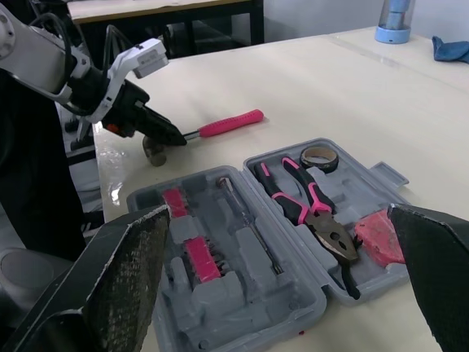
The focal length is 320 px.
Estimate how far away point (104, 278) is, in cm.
6.0
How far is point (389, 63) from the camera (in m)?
0.638
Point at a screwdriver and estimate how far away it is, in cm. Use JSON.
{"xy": [225, 183], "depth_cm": 34.2}
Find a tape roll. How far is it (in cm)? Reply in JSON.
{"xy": [324, 158], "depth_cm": 36.4}
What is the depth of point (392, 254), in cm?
25.5
